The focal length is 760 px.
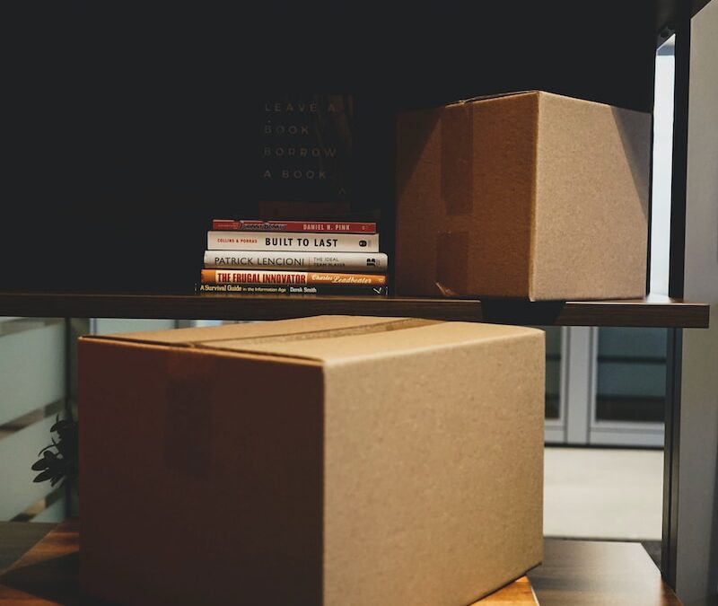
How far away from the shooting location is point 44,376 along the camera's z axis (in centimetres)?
205

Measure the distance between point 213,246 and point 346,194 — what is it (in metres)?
0.29

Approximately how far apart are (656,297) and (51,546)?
0.96 metres

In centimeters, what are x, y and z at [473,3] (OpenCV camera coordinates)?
(18, -47, 120)

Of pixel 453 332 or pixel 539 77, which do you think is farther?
pixel 539 77

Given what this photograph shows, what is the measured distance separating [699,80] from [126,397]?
1125 mm

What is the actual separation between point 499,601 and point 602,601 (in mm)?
291

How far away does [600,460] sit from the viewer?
3.92 meters

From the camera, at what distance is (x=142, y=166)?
4.29 ft

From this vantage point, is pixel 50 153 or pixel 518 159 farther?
pixel 50 153

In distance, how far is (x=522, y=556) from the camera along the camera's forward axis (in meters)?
0.90

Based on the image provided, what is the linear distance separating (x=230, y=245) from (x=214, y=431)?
0.44m

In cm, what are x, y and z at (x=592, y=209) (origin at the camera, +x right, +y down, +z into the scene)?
(31, -12, 101)

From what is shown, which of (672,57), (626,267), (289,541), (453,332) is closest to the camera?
(289,541)

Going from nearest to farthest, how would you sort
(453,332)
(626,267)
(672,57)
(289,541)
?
(289,541), (453,332), (626,267), (672,57)

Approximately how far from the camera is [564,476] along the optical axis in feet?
12.0

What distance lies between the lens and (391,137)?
4.30 ft

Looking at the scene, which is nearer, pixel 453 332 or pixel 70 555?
pixel 453 332

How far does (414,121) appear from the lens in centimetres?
108

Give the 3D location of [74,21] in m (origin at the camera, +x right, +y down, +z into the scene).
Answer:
(-0.48, -0.48, 1.28)

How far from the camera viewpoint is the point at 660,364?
4.29 meters

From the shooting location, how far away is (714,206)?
1363 millimetres

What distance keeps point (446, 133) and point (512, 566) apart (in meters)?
0.57
